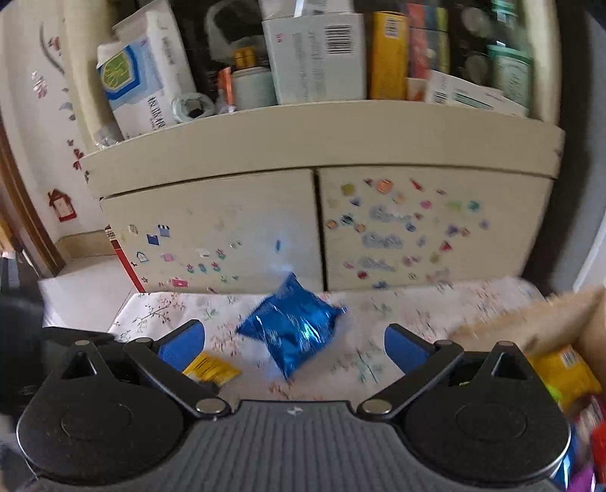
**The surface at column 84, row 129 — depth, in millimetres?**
The camera is separated from the surface at column 84, row 129 by 240 millimetres.

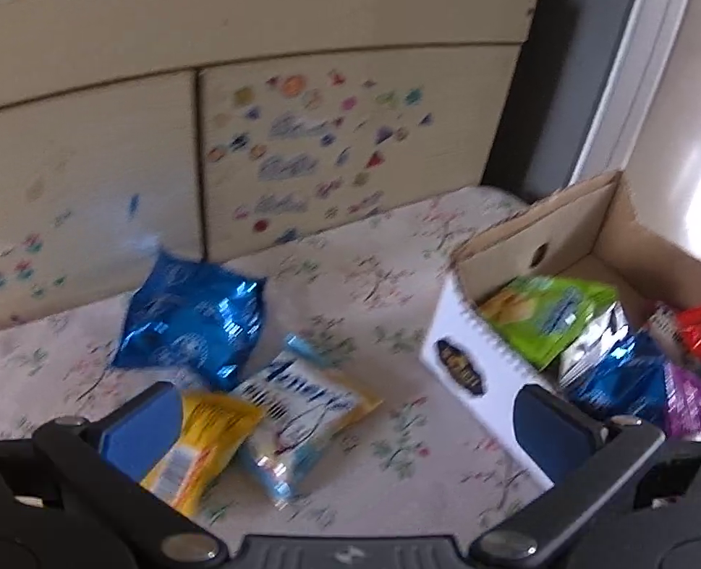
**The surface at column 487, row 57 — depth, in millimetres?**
The camera is separated from the surface at column 487, row 57 by 386 millimetres.

